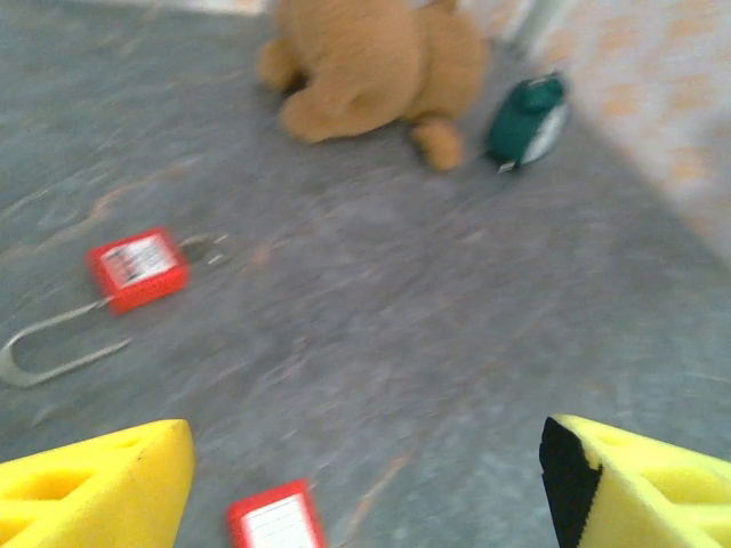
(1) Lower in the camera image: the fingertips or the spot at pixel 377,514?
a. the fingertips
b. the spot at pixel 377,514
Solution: b.
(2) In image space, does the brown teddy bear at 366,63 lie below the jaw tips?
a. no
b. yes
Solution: a.
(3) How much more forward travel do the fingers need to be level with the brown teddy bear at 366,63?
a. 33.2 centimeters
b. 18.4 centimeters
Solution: a.
